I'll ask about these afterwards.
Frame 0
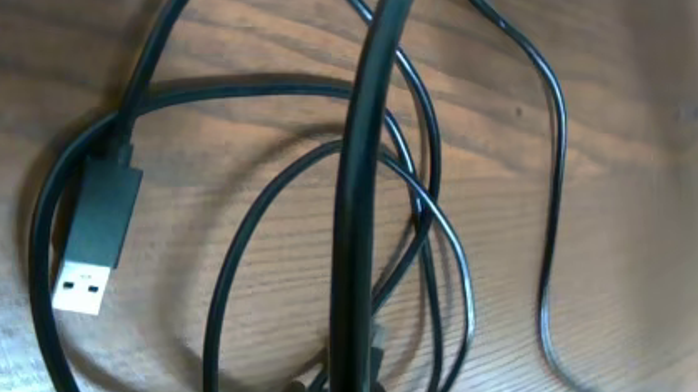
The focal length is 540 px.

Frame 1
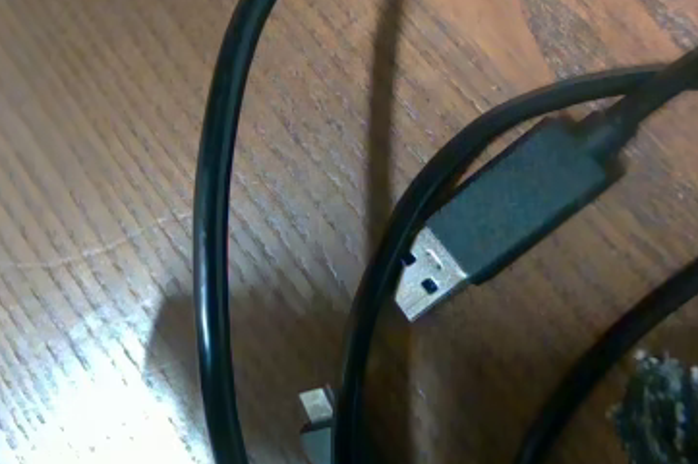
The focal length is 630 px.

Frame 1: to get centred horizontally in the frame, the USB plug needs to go left.
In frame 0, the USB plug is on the left.
